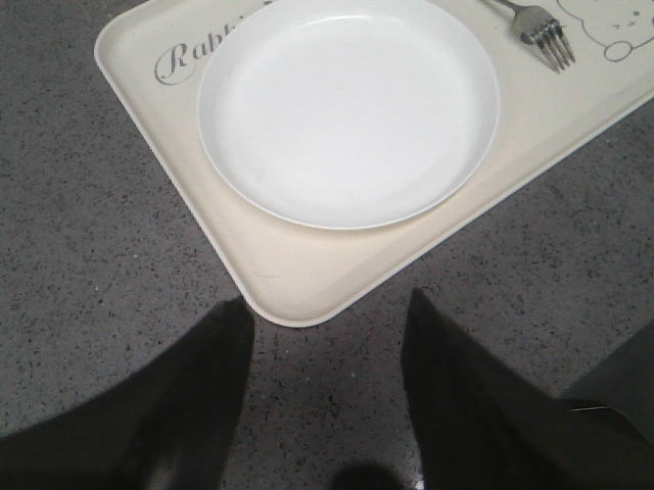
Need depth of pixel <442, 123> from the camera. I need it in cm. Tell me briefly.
The distance from the camera to pixel <442, 123> is 31.8 cm.

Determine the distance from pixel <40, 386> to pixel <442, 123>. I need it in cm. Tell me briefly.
Taking depth into account, pixel <40, 386> and pixel <442, 123> are 27.4 cm apart.

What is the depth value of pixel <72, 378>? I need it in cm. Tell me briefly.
The distance between the lens and pixel <72, 378> is 26.6 cm.

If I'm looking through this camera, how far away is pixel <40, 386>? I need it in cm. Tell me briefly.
The camera sees pixel <40, 386> at a depth of 26.5 cm.

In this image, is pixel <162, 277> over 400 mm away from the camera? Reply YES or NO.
NO.

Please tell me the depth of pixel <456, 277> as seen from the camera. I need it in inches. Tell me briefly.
Pixel <456, 277> lies at roughly 10.8 in from the camera.

